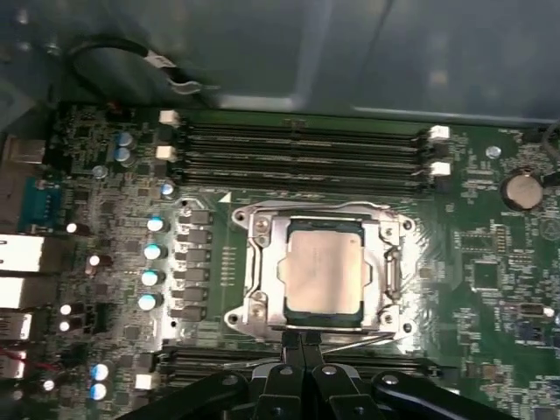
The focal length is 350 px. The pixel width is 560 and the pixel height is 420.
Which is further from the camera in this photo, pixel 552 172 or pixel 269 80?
pixel 552 172

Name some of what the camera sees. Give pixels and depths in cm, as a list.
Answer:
- silver-grey square cpu [321,270]: 18.4 cm
- thin metal cpu cover [382,254]: 18.8 cm

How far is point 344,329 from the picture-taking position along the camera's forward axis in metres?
0.181

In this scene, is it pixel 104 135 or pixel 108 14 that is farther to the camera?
pixel 104 135

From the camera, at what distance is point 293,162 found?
0.647 ft

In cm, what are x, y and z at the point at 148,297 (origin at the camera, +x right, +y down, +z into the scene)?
(-6.7, 4.3, 17.9)

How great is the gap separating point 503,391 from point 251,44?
8.58 inches

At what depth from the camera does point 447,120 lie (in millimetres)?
204

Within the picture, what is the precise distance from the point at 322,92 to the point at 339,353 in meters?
0.139

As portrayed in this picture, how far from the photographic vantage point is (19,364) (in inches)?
6.58

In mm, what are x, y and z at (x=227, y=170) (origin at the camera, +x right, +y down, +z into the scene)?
(-29, -25, 198)

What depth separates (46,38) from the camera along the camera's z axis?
0.482 feet

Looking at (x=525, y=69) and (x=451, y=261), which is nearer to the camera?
(x=525, y=69)

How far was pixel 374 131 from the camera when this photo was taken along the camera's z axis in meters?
0.202

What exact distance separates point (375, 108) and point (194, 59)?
0.102 meters

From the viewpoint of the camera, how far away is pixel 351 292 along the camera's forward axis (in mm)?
182

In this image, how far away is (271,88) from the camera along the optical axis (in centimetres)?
18.8

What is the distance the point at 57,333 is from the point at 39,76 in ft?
0.420
